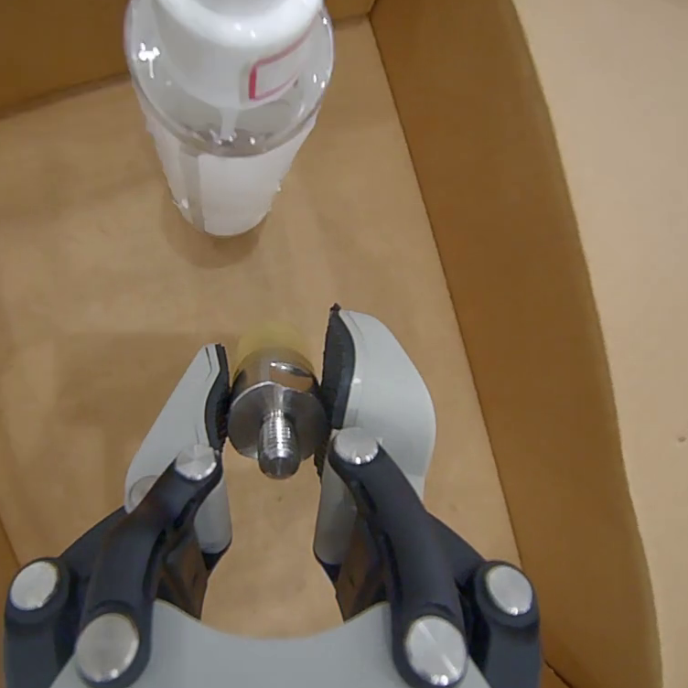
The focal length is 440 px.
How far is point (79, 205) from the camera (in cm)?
16.5
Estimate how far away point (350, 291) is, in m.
0.18
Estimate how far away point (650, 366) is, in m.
0.14
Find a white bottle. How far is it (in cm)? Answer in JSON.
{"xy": [227, 24], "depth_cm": 6.0}
